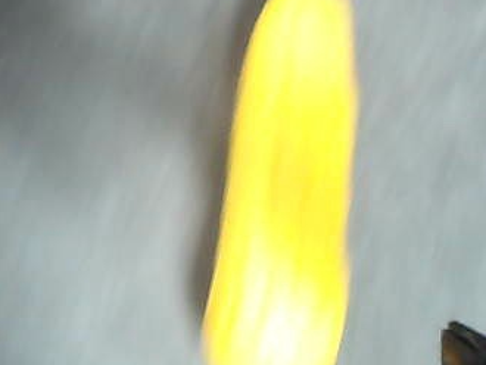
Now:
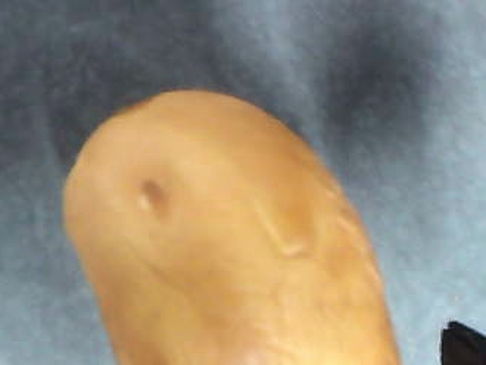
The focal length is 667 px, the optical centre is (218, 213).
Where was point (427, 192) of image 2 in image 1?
out of view
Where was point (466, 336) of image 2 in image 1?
on the gripper
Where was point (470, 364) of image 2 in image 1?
on the gripper
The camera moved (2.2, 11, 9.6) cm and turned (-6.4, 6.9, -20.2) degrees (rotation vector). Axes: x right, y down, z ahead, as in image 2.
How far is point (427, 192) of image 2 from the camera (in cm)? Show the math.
Match in image 1: out of view, so can't triangulate
Estimated depth ~ 18.3 cm
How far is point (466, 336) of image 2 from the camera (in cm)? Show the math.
Match in image 1: it moves with the camera, so can't triangulate
Estimated depth ~ 12.4 cm
